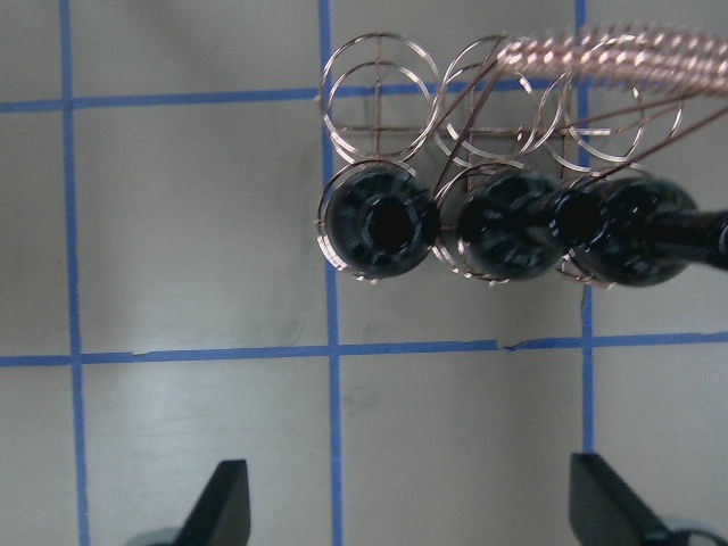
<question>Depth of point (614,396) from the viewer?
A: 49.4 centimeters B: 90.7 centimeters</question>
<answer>A</answer>
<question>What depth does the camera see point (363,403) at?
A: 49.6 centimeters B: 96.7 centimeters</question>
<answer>A</answer>
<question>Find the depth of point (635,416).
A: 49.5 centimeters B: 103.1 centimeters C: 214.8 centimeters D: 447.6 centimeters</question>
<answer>A</answer>
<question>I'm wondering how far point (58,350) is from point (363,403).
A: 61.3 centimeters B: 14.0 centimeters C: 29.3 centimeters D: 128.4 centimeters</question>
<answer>C</answer>
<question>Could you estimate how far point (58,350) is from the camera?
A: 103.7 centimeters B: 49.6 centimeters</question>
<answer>B</answer>
